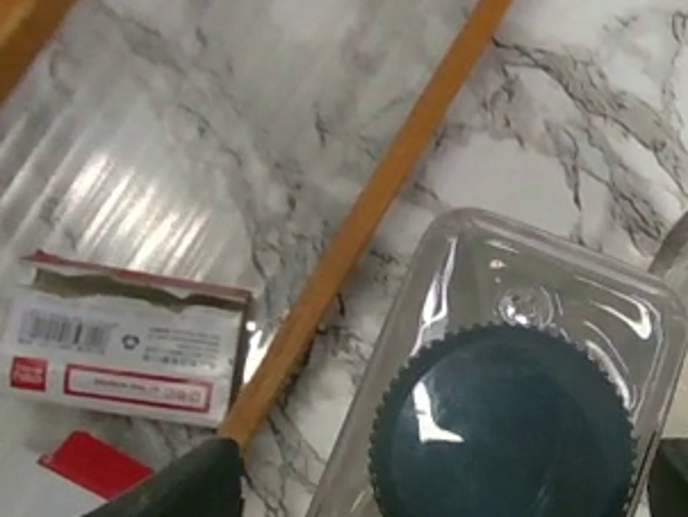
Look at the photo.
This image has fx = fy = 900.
Q1. How far into the scene is the small red-and-white packet near (119, 363), counting from the camera? Give it in cm.
A1. 28.2 cm

Q2. Estimate the camera's range to pixel (231, 190). Give it in cm.
A2. 31.8 cm

Q3. In this picture, how far from the camera is pixel (470, 486)? Give it in cm.
A3. 11.1 cm

Q4. What's the camera depth reading for pixel (600, 360)? Give it in cm.
A4. 12.4 cm

